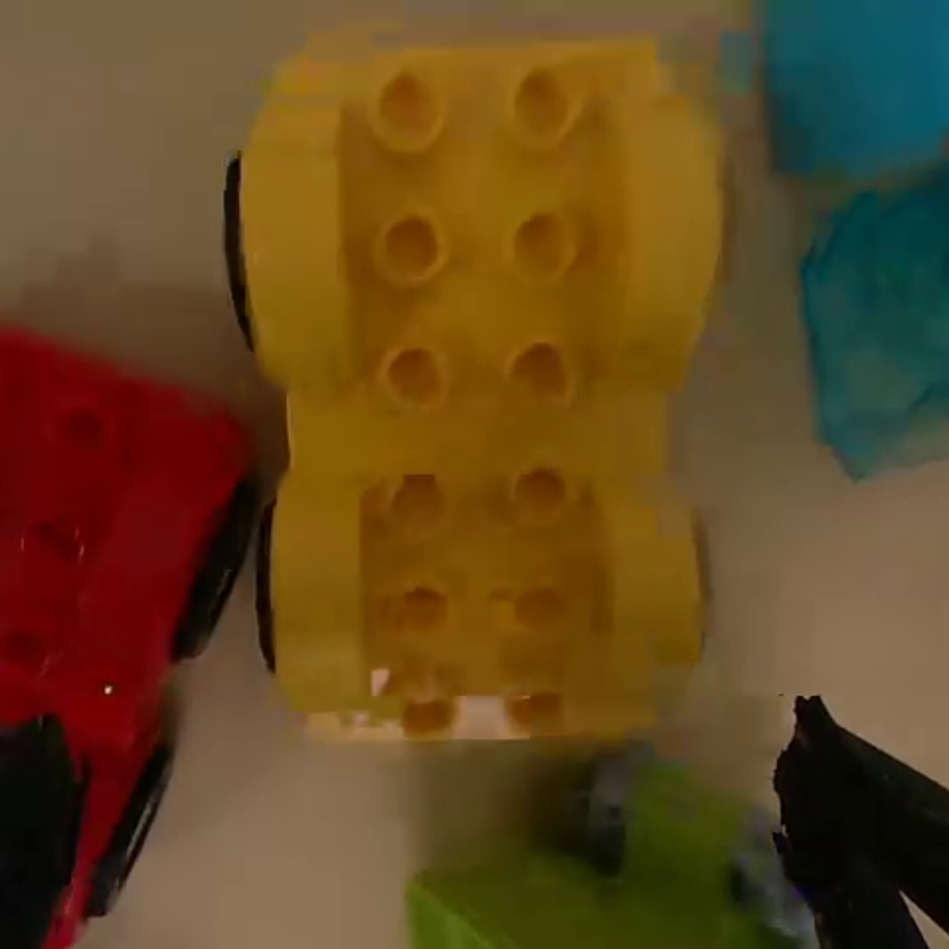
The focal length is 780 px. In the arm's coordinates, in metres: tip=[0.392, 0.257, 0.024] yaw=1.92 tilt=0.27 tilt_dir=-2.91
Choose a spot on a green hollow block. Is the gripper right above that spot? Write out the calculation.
Green hollow block: at (524, 898)
Spot straight below the gripper: (420, 712)
Offset right in the image ≈ 0.017 m
Offset up in the image ≈ -0.038 m
Image right, in the arm's axes = (cos(yaw), sin(yaw)) = (cos(1.92), sin(1.92)) = (-0.342, 0.940)
Image up, in the arm's axes = (-sin(yaw), cos(yaw)) = (-0.940, -0.342)
Move = offset right × image right + offset up × image up = 0.017 × (-0.342, 0.940) + (-0.038) × (-0.940, -0.342) = (0.030, 0.029) m
Goal = tip + move = (0.392, 0.257) + (0.030, 0.029) = (0.422, 0.286) m
Distance to move = √(0.030² + 0.029²) = 0.042 m
Lined up (within 0.02 m)? 0.042 ≥ 0.02, so no
